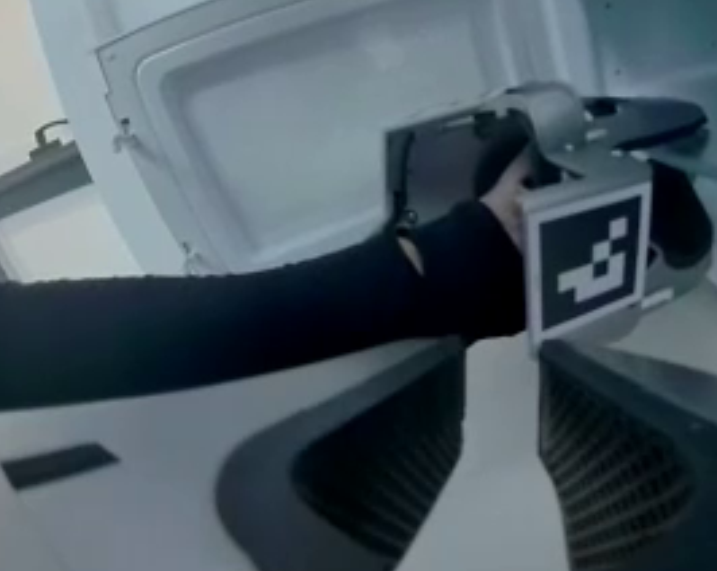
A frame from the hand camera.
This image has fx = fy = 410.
Of the spot at pixel 128,122 and the spot at pixel 400,160, the one in front from the camera's view is the spot at pixel 400,160.
Of the spot at pixel 225,216 and the spot at pixel 456,249, the one in front from the camera's view is the spot at pixel 456,249.
Of the spot at pixel 618,254 and the spot at pixel 551,152, the one in front from the camera's view is the spot at pixel 618,254.
The distance from the spot at pixel 618,254 to the spot at pixel 225,216 is 29 centimetres.
The vector from the spot at pixel 456,249 to the spot at pixel 128,122 has a length of 26 centimetres.
The picture puts the spot at pixel 634,39 at a depth of 25 centimetres.
Measured in 3D, the distance from the spot at pixel 634,39 to the spot at pixel 551,152 is 25 centimetres.
